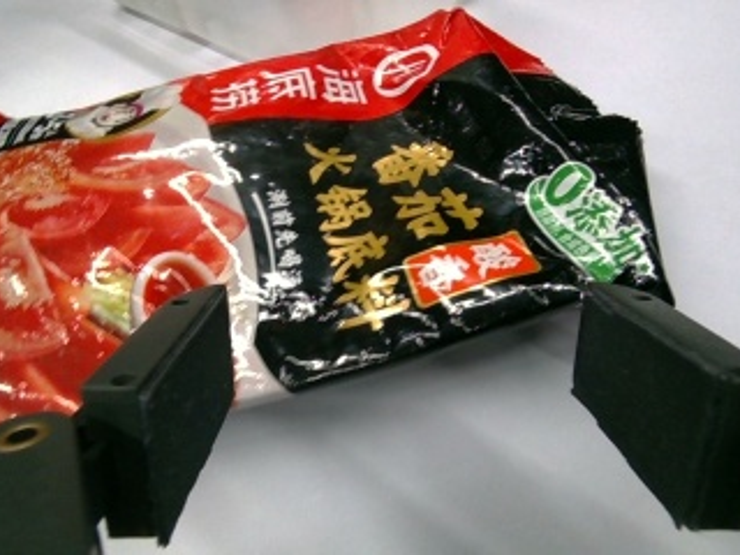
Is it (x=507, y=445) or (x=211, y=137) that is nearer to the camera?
(x=507, y=445)

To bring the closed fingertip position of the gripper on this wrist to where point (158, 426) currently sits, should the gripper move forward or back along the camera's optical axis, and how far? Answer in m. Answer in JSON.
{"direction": "back", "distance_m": 0.049}

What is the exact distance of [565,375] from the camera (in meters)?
0.138

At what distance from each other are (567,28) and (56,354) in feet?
0.815

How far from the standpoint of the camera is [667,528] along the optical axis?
11.4 cm

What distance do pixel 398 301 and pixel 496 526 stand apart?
58mm

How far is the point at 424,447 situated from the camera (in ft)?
0.433

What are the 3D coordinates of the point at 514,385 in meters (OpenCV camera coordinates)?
(0.040, 0.030, 0.139)

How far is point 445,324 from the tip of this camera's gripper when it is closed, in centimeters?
1.5

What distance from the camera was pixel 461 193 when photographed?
5.94 inches

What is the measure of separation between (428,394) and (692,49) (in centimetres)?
19.5

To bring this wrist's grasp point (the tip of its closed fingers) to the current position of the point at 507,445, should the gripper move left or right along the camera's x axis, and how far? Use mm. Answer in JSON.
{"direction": "right", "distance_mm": 28}

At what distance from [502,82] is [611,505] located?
0.414 ft

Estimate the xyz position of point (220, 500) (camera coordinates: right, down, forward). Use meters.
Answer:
(-0.039, 0.058, 0.130)

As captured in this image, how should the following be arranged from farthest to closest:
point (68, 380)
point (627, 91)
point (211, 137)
point (627, 91) → point (211, 137) → point (68, 380)

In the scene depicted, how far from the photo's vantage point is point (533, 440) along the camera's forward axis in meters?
0.129

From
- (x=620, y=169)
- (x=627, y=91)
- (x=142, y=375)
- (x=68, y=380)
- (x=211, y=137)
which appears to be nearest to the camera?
(x=142, y=375)

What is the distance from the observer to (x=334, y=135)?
0.174 m

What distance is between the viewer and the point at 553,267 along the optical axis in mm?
124

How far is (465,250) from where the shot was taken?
13.3cm

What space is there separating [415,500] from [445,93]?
12.8 cm

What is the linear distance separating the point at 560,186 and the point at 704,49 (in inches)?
5.55

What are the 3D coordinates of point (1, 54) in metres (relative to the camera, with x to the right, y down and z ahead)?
(-0.233, -0.141, 0.311)

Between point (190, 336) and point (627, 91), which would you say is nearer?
point (190, 336)

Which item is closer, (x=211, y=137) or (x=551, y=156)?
(x=551, y=156)

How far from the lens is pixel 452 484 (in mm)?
125

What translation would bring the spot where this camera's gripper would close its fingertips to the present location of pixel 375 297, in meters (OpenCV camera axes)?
(-0.006, -0.001, 0.018)
